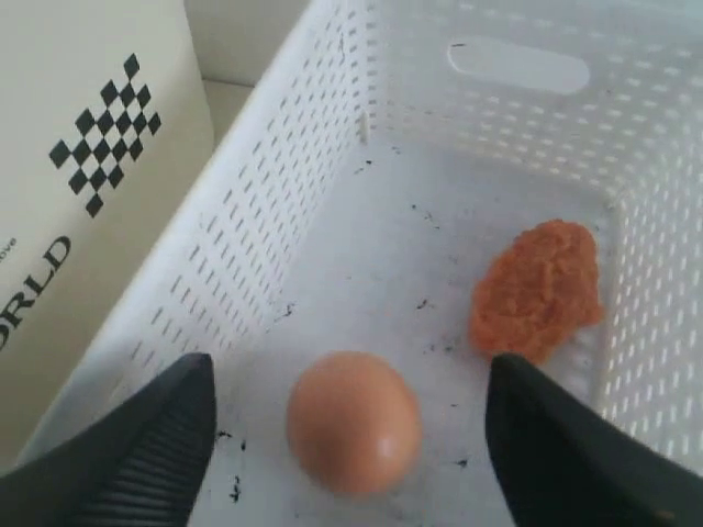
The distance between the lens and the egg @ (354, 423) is 15.1 centimetres.
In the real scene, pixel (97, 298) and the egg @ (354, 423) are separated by 11.0 centimetres, point to point.
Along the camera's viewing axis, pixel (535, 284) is 20.3 centimetres out.
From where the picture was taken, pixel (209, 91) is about 28.6 centimetres away.
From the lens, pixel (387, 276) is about 22.9 centimetres away.
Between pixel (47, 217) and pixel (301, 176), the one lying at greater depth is pixel (301, 176).
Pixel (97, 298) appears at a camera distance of 20.0 centimetres.
